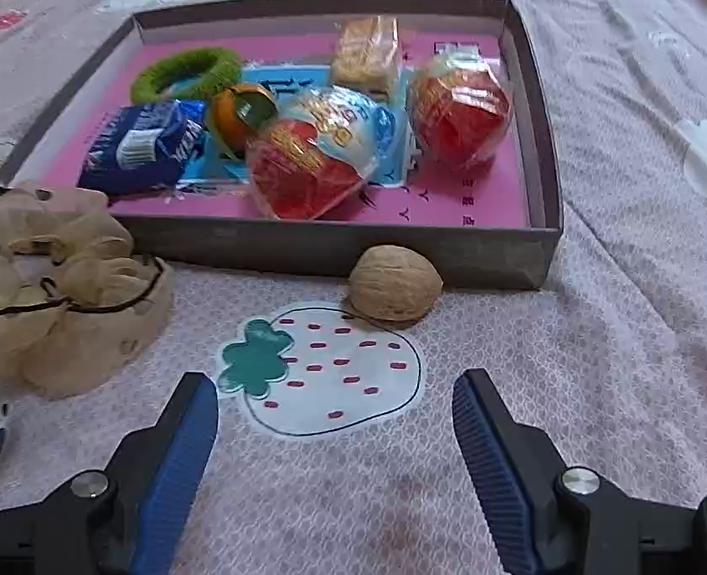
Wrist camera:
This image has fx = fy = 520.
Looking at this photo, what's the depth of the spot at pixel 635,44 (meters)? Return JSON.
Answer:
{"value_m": 0.315}
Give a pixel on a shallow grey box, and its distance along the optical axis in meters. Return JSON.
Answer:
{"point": [343, 250], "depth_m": 0.205}
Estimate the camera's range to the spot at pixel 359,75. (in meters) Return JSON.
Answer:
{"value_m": 0.264}
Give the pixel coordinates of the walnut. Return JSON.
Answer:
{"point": [395, 286]}
